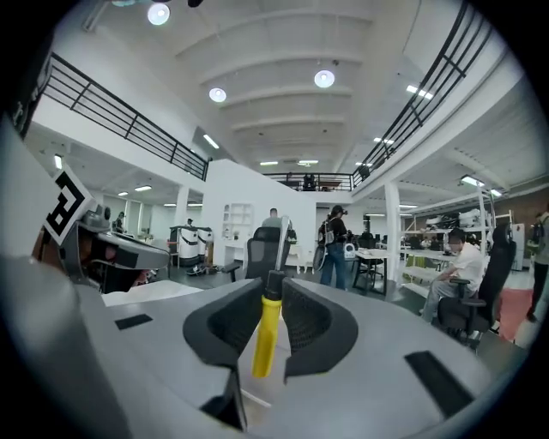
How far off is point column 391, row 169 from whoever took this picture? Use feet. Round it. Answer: ~7 ft.
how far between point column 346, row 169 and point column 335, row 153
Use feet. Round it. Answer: ~5 ft.
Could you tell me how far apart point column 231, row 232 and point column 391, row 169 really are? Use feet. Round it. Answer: ~15 ft.
